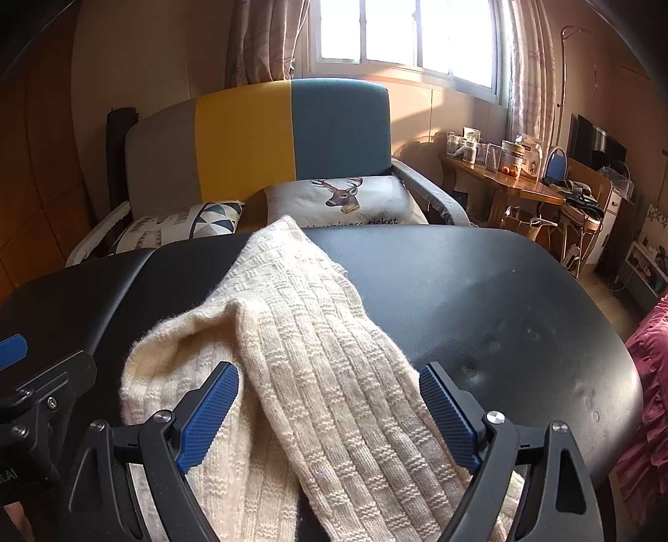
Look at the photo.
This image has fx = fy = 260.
* **closer to viewer the spot at x=315, y=483 vs the spot at x=413, y=234:** The spot at x=315, y=483.
* **the spot at x=114, y=219 depth value:** 728 millimeters.
* **camera depth of the spot at x=371, y=80:** 893 millimeters.
* **farther target (the spot at x=157, y=140, the spot at x=464, y=115):** The spot at x=464, y=115.
* **distance from camera to the spot at x=478, y=269:** 370 millimeters.
* **spatial distance the spot at x=464, y=115 to the spot at x=114, y=219:** 1727 millimeters.
